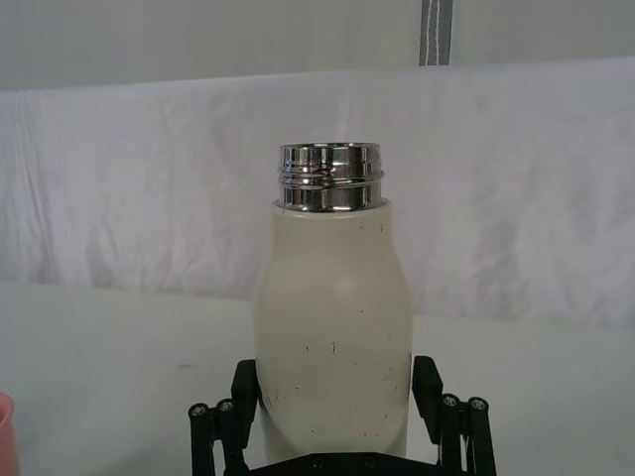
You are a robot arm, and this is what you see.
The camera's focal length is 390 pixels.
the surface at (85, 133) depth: 614 millimetres
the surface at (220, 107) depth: 551 millimetres
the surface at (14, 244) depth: 707 millimetres
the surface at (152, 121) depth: 582 millimetres
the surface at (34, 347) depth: 451 millimetres
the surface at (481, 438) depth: 133 millimetres
